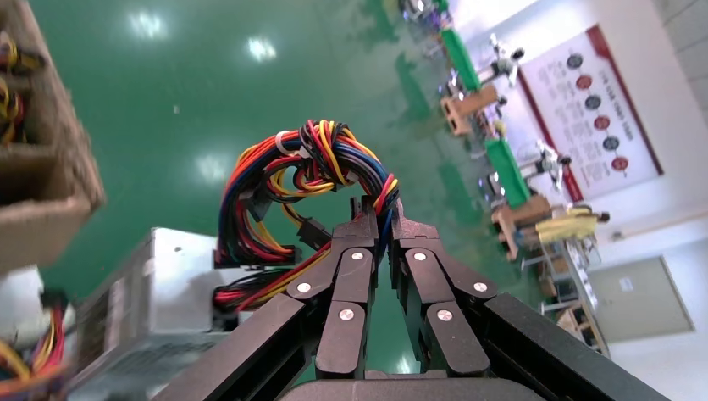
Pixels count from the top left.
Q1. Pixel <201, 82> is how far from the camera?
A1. 193 centimeters

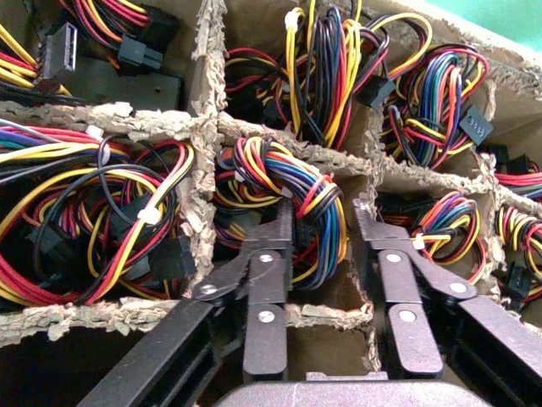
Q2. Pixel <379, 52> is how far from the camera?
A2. 20 centimeters

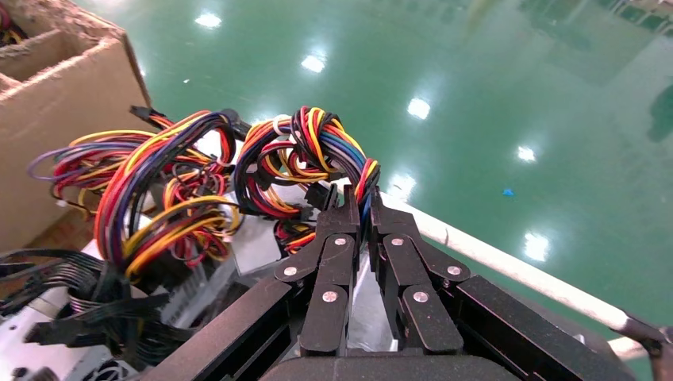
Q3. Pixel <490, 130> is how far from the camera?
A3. 226 centimeters

